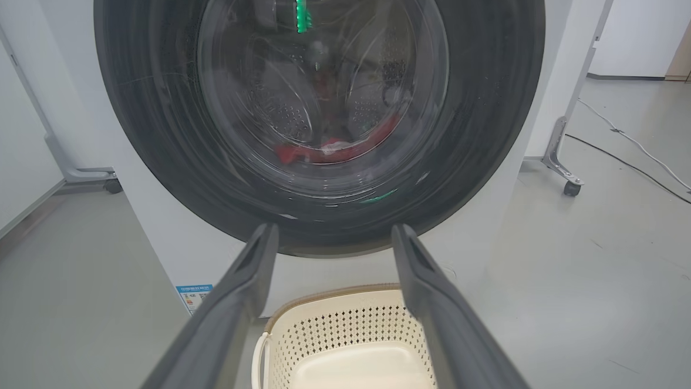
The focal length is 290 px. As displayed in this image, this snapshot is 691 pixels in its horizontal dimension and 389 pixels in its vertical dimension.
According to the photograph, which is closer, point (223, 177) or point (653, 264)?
point (223, 177)

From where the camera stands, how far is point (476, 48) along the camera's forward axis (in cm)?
30.2

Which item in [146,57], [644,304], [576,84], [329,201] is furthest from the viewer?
[576,84]

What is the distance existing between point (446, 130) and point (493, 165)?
0.072 meters

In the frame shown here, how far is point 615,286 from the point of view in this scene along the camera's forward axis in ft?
2.137

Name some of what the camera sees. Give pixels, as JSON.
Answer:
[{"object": "cable", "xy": [639, 149]}, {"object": "glass", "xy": [329, 149]}]

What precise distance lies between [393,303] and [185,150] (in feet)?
1.270

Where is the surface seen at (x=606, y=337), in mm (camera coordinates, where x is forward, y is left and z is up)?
(546, -498, -274)

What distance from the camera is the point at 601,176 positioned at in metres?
1.054

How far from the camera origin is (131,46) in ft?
0.849

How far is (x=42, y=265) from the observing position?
2.256ft

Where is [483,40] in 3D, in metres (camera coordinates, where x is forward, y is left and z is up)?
(0.296, -0.144, 0.162)

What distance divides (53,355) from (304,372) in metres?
0.481

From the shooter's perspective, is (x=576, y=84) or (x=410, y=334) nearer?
(x=410, y=334)

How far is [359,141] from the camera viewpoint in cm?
42.3

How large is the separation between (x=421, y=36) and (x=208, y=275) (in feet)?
1.552

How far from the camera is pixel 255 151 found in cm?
39.2

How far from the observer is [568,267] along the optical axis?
70.1 cm
